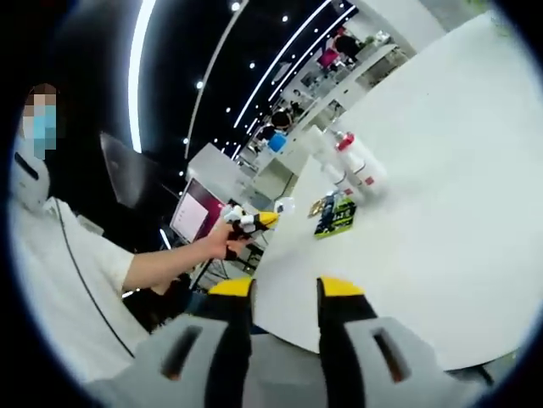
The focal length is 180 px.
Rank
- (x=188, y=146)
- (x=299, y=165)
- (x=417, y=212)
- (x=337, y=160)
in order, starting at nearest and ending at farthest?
1. (x=417, y=212)
2. (x=337, y=160)
3. (x=299, y=165)
4. (x=188, y=146)

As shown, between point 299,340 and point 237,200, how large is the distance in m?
4.727

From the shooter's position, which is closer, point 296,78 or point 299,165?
point 299,165

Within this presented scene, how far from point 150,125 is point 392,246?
11.839 ft

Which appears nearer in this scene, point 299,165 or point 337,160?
point 337,160

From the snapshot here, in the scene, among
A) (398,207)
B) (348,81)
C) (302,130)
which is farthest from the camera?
(302,130)

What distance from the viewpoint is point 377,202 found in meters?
0.314

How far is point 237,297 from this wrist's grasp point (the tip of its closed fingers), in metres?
0.057

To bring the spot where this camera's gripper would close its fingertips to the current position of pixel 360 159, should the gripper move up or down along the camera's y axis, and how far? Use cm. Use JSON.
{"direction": "up", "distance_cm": 12.5}

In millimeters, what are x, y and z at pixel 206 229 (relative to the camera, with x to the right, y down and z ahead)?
(-380, 146, 811)

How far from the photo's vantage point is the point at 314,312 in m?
0.266

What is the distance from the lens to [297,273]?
395 millimetres

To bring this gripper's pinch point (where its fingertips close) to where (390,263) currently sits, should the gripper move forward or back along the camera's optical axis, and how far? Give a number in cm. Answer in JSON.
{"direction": "forward", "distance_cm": 8.2}

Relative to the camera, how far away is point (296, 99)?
5.128 m

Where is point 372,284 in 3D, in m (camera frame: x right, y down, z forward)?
(0.128, 0.122, 0.212)

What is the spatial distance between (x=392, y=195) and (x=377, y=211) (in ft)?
0.137

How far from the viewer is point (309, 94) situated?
5.033 meters

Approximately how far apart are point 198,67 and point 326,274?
3.560 meters

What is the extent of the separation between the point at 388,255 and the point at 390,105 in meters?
0.552

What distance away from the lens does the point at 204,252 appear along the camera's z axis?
0.409 m

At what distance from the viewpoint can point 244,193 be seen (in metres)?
4.808

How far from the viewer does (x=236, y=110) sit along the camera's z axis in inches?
195.25

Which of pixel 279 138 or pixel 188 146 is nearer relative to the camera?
pixel 279 138

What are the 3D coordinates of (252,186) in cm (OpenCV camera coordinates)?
(-74.4, -30.4, 418.4)

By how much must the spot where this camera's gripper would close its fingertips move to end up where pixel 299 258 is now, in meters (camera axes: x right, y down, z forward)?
(0.027, 0.095, 0.304)

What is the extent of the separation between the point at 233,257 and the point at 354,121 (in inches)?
29.77

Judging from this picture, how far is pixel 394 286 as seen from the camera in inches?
7.09
